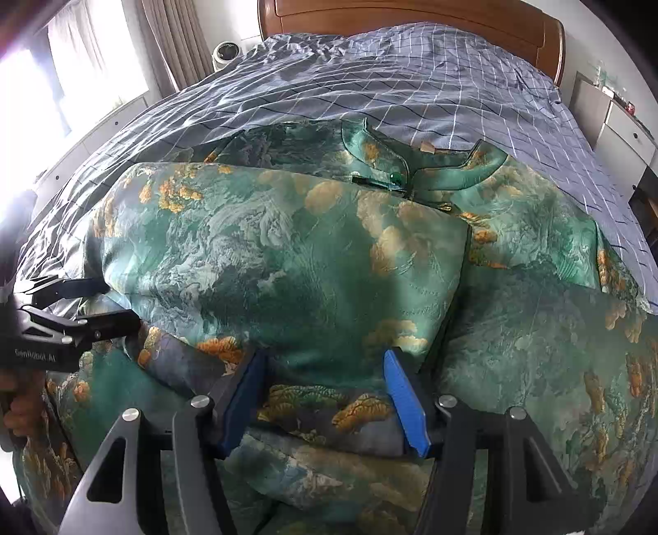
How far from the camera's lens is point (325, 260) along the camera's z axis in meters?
0.125

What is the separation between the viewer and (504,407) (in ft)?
0.301

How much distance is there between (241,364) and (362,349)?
5.5cm

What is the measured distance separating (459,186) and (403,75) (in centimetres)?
62.5

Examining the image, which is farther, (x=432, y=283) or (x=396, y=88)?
(x=396, y=88)

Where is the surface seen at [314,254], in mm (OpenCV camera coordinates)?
(-5, -15, 126)

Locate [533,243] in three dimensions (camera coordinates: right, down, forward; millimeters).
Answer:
(150, -30, 132)

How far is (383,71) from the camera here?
53.4 centimetres

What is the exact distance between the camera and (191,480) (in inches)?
1.58

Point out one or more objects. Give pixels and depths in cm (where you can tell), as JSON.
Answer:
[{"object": "wooden headboard", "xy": [411, 16]}, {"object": "garment", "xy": [287, 268], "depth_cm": 12.6}, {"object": "collar", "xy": [411, 164], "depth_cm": 19.2}]

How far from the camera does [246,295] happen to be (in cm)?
12.5

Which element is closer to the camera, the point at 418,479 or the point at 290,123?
the point at 418,479

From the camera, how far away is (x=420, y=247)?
0.391 ft

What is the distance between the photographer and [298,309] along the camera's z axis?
12.1 centimetres

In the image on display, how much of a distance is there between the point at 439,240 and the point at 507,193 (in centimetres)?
11.3

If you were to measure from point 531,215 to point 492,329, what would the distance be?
0.108 metres

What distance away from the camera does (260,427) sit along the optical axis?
10.5 cm

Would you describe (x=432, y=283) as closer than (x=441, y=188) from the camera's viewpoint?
Yes
